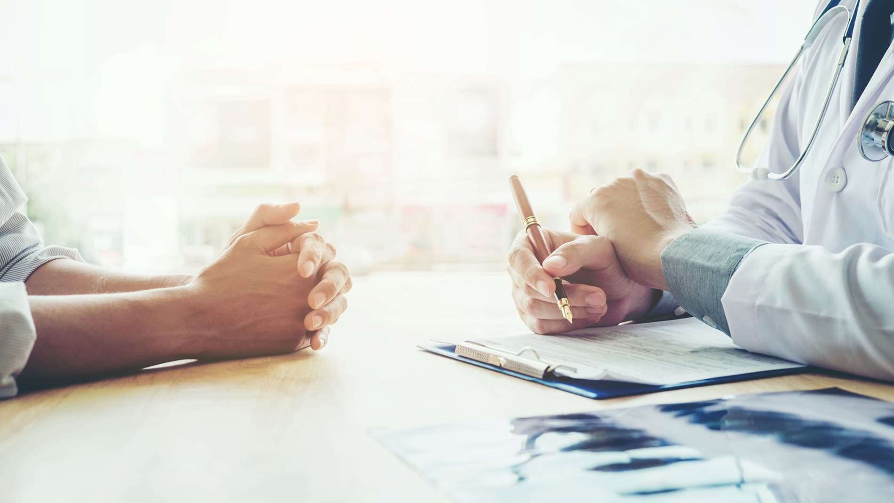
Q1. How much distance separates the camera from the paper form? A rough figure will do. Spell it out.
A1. seventy-two centimetres

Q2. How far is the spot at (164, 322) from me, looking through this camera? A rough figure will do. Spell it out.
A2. seventy-two centimetres

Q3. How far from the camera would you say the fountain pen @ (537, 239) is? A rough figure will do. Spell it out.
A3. eighty-seven centimetres

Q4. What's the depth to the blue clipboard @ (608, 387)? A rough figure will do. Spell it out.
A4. sixty-one centimetres

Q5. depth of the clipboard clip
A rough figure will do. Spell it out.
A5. sixty-eight centimetres

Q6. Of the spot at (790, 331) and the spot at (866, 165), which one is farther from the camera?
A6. the spot at (866, 165)

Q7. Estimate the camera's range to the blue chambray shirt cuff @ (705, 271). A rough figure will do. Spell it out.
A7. seventy-four centimetres

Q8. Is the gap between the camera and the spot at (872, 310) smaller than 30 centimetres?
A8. no

